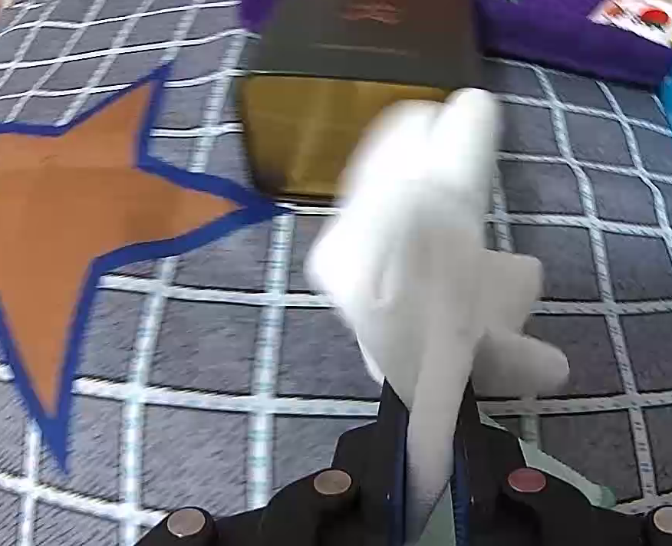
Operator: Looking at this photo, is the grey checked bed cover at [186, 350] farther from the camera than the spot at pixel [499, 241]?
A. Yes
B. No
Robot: B
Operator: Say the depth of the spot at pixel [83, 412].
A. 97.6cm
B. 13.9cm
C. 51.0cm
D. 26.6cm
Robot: B
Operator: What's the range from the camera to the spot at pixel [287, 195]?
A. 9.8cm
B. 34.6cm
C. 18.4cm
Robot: C
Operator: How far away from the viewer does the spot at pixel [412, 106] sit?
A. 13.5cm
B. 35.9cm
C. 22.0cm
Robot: A
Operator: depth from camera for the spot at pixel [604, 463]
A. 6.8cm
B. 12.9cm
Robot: B
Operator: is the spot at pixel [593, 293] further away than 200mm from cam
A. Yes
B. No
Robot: B
